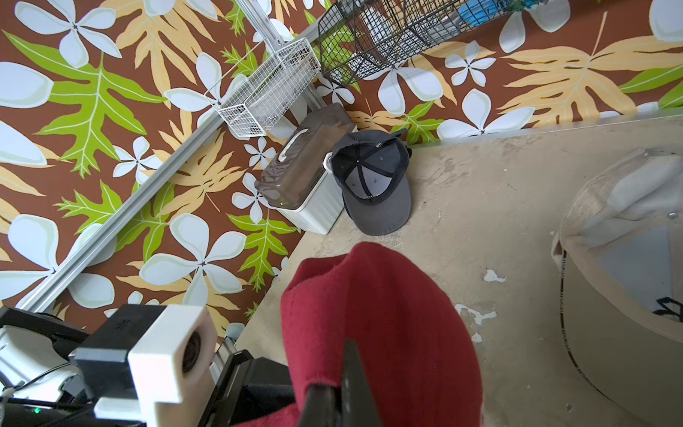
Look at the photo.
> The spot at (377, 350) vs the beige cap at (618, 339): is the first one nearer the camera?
yes
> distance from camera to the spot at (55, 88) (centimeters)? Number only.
47.6
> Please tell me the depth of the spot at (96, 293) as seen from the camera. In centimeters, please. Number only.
54.2
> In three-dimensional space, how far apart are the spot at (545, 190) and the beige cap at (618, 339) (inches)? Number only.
10.3
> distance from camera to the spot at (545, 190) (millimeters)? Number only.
459
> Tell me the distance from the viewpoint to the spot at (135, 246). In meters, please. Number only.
0.583
